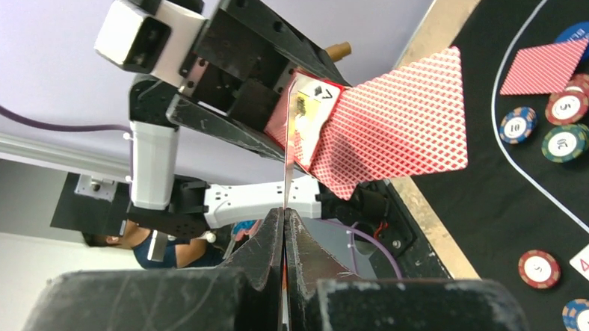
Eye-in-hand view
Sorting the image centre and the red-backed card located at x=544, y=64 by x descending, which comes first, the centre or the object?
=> the object
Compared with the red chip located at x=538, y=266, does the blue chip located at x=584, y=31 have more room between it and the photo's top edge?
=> no
